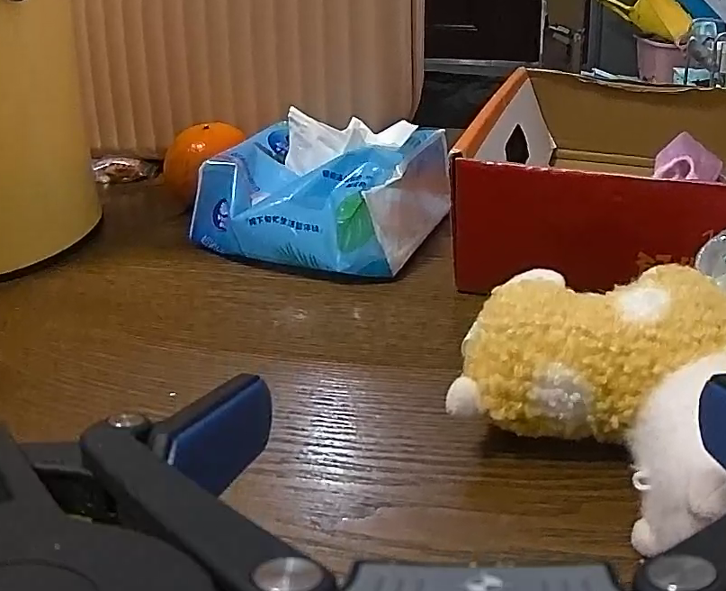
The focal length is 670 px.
**Question:** I wonder if the tissue pack @ 329,189 is further away from the camera than the red cardboard box @ 626,216. Reply YES or NO.
**Answer:** YES.

**Question:** For the log: distance between the red cardboard box @ 626,216 and the tissue pack @ 329,189? Give it in inches.
**Answer:** Roughly 6.0 in.

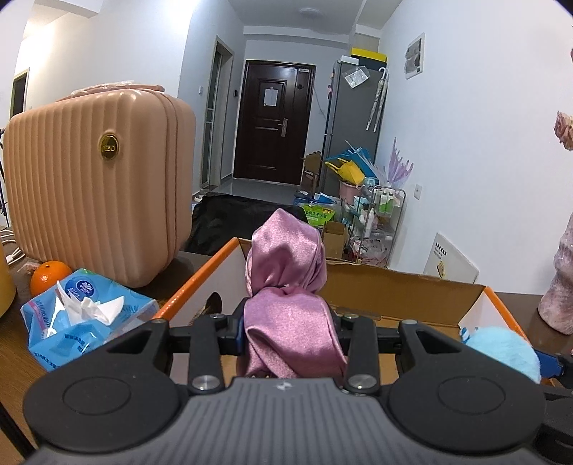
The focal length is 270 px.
**Question:** I wonder if the tissue pack @ 82,315 is further away from the camera than the bunched pink satin cloth @ 286,271. Reply YES or NO.
**Answer:** YES.

**Question:** For the log: distance between the point at 348,200 and the tissue pack @ 82,315? Give it in inches.
**Answer:** Roughly 95.1 in.

